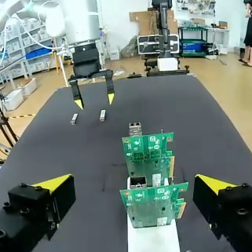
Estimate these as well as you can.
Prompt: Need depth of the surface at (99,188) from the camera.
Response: Around 12.5 inches.

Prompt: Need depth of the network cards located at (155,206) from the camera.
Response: Around 6.5 inches.

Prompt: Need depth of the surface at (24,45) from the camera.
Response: Around 146.5 inches.

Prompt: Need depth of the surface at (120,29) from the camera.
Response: Around 140.5 inches.

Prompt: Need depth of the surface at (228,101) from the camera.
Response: Around 71.2 inches.

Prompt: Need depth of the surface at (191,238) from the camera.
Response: Around 8.2 inches.

